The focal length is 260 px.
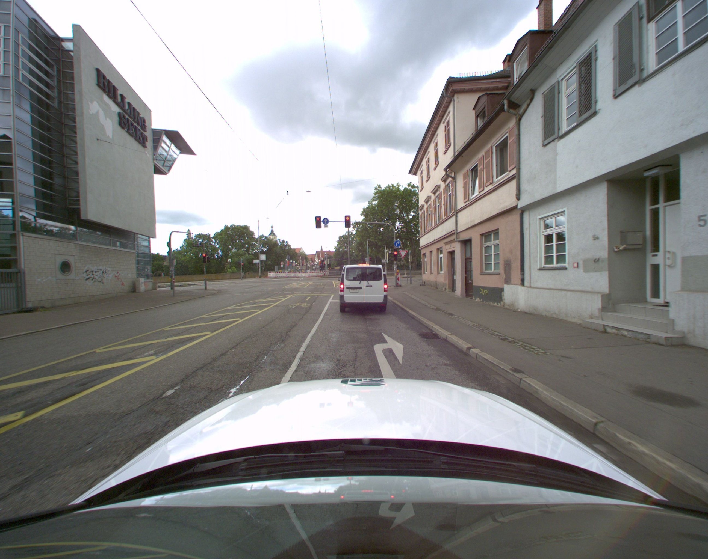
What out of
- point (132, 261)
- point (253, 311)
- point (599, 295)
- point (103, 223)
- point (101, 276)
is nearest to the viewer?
point (599, 295)

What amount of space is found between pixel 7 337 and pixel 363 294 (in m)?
10.8

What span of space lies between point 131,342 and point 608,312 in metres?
11.1

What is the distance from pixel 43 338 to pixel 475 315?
12754 mm

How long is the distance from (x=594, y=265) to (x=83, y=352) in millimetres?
11742

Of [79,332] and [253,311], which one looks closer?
[79,332]

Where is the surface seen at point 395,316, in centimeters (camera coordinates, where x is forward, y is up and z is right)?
(961, -138, 134)

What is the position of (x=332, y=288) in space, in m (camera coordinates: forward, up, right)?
(22.84, -0.88, -2.32)

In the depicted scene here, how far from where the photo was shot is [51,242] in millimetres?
14160

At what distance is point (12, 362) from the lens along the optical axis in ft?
16.9

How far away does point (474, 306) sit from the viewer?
1083cm

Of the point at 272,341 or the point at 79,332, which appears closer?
the point at 272,341

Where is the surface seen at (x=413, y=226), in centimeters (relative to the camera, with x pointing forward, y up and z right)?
(4836, 926, 1000)

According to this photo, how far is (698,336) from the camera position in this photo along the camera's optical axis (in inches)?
173

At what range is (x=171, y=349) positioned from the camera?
18.5 ft

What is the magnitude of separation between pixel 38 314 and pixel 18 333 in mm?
5778

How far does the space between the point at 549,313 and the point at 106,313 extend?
698 inches

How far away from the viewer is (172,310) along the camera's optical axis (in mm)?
12202

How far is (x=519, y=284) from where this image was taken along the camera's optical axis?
936cm

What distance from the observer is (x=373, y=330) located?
7.18m

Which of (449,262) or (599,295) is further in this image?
(449,262)

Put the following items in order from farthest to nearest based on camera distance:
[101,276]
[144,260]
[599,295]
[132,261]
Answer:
[144,260]
[132,261]
[101,276]
[599,295]

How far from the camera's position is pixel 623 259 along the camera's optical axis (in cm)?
617
